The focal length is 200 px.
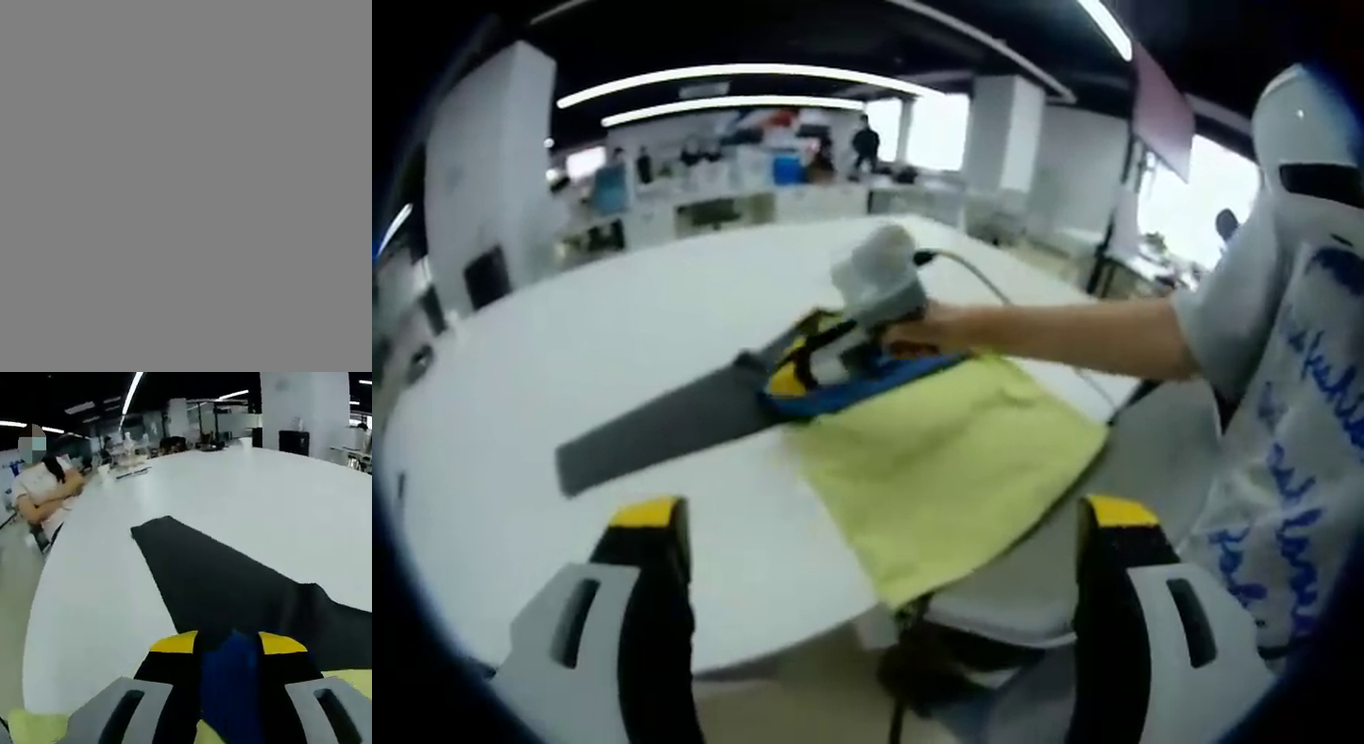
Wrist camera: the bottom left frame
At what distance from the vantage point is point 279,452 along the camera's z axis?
0.957 meters

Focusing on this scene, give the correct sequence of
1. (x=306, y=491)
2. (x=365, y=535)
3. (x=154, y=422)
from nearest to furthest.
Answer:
(x=365, y=535) → (x=306, y=491) → (x=154, y=422)

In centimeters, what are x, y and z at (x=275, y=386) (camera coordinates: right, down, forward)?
(111.7, -247.1, 185.6)

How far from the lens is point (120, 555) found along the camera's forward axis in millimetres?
315

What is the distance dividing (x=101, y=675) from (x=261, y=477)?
0.626 meters

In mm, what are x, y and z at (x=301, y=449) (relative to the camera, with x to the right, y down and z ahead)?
(1340, -1334, 1854)

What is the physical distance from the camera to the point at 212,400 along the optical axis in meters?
4.576

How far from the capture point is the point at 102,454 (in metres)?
4.983

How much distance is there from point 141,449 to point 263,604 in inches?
220.72

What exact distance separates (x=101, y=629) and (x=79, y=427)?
21.647 feet

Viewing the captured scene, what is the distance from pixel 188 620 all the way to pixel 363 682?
0.571 feet

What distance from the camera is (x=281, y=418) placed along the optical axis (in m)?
2.065

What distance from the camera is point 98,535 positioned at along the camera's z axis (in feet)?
1.300

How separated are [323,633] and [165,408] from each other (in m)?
6.419

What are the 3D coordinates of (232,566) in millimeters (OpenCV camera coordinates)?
(57, 10, 246)

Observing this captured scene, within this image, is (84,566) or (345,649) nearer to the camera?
(345,649)

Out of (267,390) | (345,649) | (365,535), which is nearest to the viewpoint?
(345,649)

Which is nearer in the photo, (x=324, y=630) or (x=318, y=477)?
(x=324, y=630)

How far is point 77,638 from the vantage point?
0.193 meters

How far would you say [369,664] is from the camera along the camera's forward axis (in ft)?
0.318

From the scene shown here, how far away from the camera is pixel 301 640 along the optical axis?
0.472 feet

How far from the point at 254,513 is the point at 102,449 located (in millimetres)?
6106

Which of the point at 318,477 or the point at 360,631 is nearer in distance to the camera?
the point at 360,631
